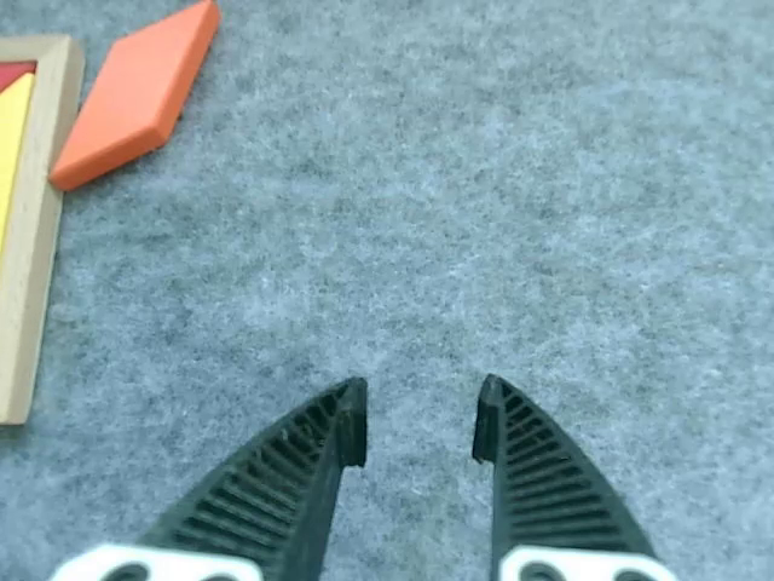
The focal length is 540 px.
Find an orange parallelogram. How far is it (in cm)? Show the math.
Location: (137, 91)
Opposite edges: (97, 77), (178, 116)
Apparent span = sqrt((178 - 97)^2 + (116 - 77)^2) = 90 px
Actual span: about 2.8 cm
Distance = focal length * actual span / apparent span = 540 * 2.8 / 90 = 16.8 cm
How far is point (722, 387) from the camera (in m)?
0.142
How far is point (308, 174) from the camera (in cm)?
16.4
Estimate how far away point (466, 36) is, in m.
0.175
